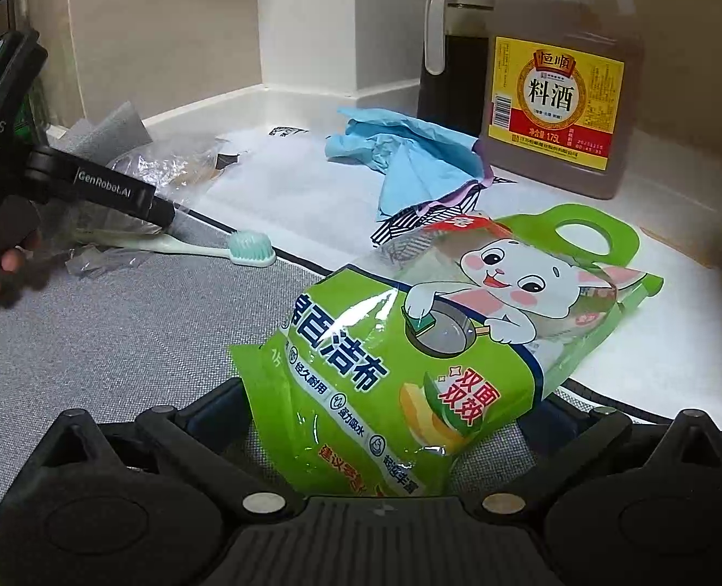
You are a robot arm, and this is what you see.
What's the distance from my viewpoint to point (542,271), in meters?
Approx. 0.124 meters.
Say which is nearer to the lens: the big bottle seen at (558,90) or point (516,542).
Point (516,542).
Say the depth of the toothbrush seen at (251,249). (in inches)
Approx. 8.9 inches.
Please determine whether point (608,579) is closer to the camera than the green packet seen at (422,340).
Yep.
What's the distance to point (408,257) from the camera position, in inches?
Approx. 5.6 inches.
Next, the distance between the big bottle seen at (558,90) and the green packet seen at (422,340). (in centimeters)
Approx. 27.8 centimeters.
